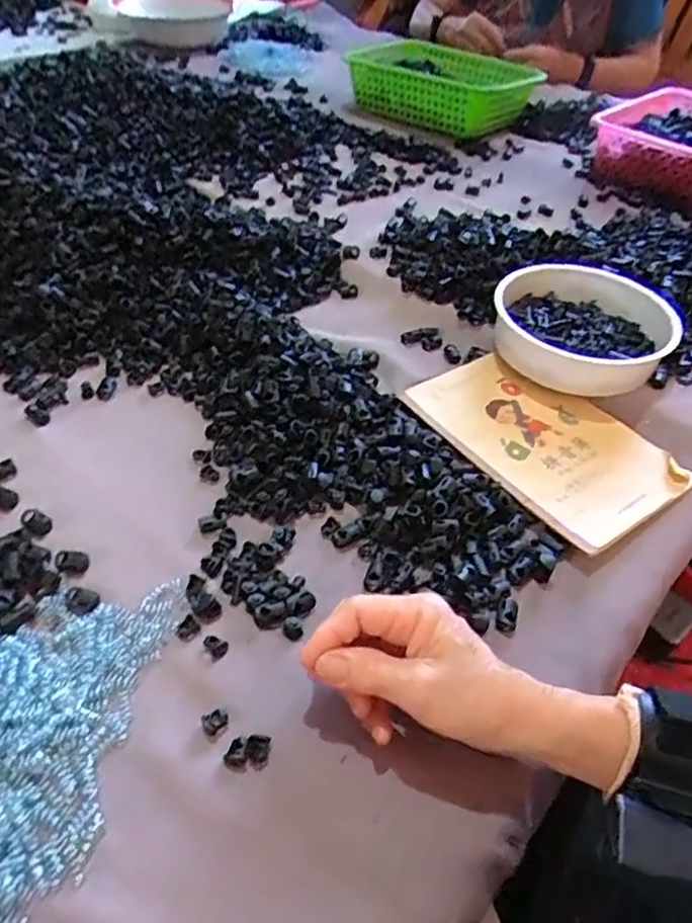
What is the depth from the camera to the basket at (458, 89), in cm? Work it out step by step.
Edges: (346, 61), (526, 105)
Physical span across the view ≈ 31.4 cm
Apparent span = √((526 - 346)² + (105 - 61)²) = 185 px
Focal length ≈ 610 px
Depth = focal length · physical span / apparent span = 610 · 31.4 / 185 = 103.5 cm
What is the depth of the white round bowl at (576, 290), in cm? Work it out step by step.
Edges: (494, 330), (682, 330)
Physical span across the view ≈ 18.1 cm
Apparent span = 682 - 494 = 188 px
Depth = focal length · physical span / apparent span = 610 · 18.1 / 188 = 58.7 cm
